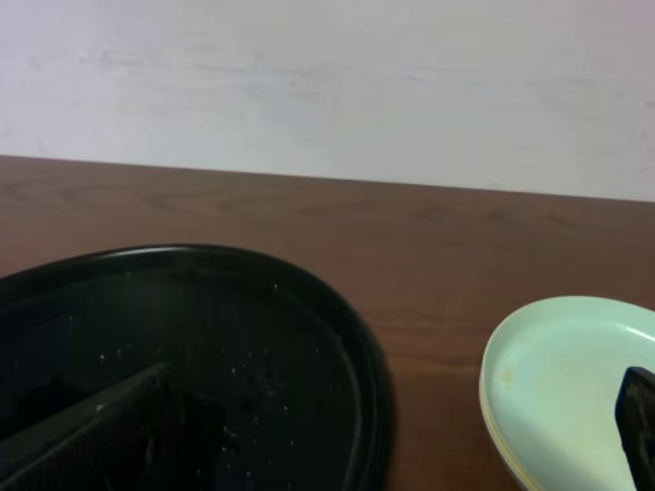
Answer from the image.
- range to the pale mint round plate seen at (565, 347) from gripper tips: 27.5 centimetres
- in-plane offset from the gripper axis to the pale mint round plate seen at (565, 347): right 12.8 centimetres; down 13.8 centimetres
